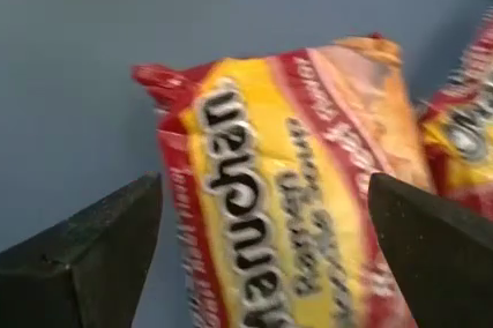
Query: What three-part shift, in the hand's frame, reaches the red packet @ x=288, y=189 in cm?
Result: right 0.7 / down 0.3 / forward 0.4
